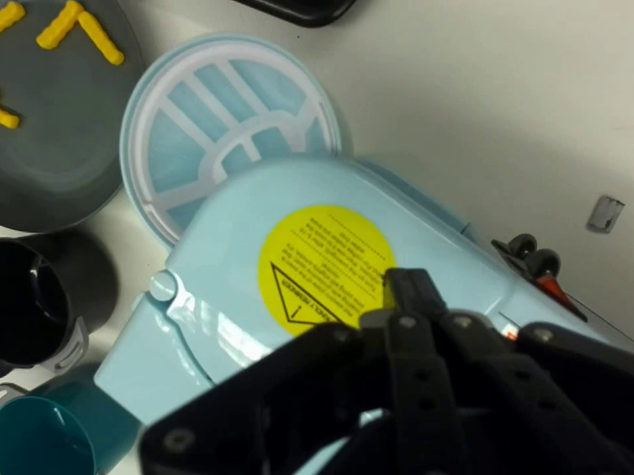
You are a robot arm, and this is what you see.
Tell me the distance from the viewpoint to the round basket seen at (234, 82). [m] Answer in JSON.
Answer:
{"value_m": 0.251}
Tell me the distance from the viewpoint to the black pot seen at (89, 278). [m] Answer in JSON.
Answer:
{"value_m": 0.446}
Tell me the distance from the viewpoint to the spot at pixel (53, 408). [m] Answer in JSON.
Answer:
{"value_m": 0.504}
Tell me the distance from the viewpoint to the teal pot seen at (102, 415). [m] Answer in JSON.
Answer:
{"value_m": 0.452}
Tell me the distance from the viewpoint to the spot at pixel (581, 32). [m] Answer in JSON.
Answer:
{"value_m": 0.366}
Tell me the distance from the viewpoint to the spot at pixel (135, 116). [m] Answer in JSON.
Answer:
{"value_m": 0.249}
